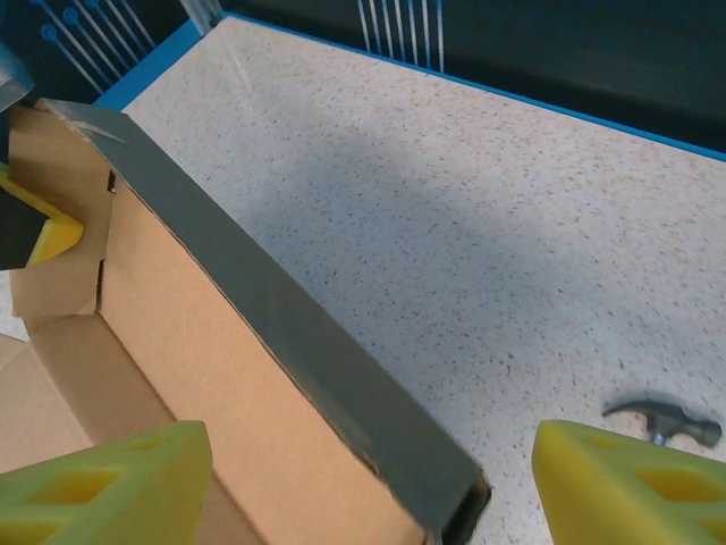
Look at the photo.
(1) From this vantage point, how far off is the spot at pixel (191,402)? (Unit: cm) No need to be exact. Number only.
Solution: 28
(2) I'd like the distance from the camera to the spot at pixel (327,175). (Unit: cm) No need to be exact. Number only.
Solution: 47
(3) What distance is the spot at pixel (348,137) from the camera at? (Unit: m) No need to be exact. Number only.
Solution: 0.49
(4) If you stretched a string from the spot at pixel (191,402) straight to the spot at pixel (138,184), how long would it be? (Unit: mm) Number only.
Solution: 141
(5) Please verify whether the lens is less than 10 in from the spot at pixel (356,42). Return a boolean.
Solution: False
